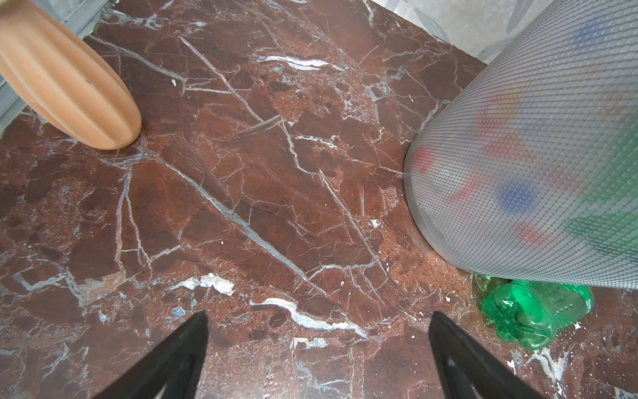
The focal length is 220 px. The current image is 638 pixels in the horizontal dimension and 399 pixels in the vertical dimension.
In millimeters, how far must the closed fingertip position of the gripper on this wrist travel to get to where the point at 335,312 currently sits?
155

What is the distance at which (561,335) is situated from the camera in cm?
30.2

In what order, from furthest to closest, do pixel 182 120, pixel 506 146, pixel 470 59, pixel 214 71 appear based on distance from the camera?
pixel 470 59, pixel 214 71, pixel 182 120, pixel 506 146

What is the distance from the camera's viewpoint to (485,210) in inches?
8.05

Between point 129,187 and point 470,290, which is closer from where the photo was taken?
point 129,187

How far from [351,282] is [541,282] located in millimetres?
223

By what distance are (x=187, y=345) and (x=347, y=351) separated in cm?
19.2

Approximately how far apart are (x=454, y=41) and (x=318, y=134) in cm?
35.6

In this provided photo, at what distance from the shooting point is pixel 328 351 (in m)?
0.223

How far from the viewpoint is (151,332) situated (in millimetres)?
191

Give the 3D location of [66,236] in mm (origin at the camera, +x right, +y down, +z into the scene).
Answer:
(-218, 30, 194)

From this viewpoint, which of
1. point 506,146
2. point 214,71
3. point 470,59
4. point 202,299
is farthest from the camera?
point 470,59

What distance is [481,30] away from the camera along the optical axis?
40.6 centimetres

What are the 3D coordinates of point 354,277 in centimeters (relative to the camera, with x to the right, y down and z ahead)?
(4.1, 8.2, 25.0)

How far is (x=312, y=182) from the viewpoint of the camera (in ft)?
0.876

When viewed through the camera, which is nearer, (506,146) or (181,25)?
(506,146)

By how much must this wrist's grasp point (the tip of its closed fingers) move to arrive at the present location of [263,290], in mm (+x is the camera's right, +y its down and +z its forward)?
(-53, 35, 128)

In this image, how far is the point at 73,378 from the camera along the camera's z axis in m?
0.172

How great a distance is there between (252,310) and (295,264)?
5.7cm

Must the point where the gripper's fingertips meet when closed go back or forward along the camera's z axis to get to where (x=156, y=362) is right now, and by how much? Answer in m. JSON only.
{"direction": "back", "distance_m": 0.027}

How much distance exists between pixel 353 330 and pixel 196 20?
1.292 ft

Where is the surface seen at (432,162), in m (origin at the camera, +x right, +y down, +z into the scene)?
(0.129, -0.038, 0.252)

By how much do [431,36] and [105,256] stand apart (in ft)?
1.794

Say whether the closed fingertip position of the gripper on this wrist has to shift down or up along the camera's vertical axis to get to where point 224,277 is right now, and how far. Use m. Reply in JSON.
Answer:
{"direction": "down", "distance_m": 0.020}

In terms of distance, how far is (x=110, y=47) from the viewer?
0.247 m

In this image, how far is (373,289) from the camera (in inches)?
9.93

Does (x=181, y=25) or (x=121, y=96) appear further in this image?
(x=181, y=25)
